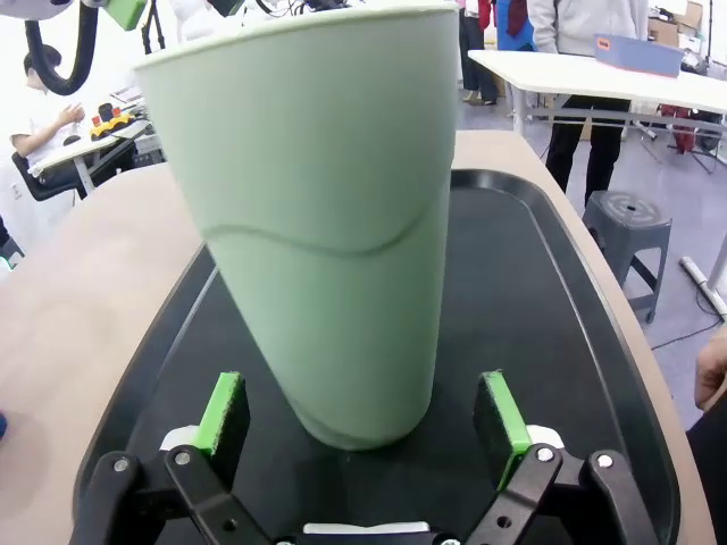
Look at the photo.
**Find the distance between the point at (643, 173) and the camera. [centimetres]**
221.9 centimetres

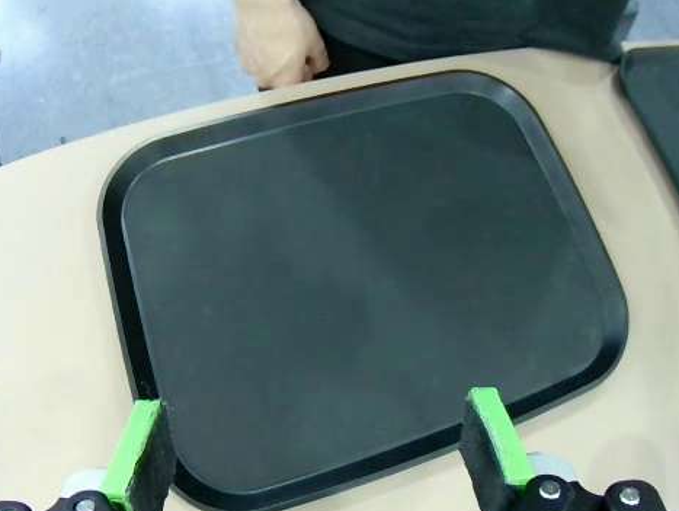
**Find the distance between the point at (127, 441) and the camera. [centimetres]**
11.4 centimetres

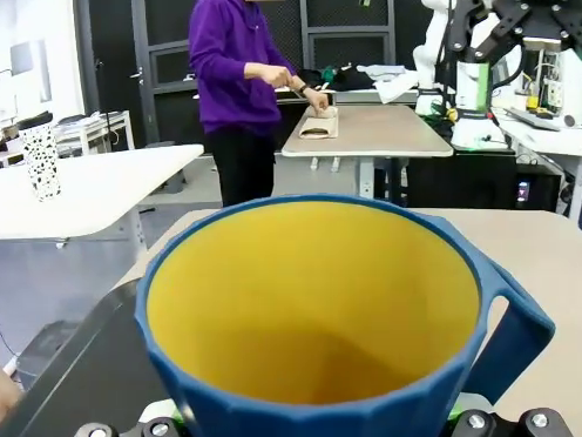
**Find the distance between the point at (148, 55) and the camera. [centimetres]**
431.3 centimetres

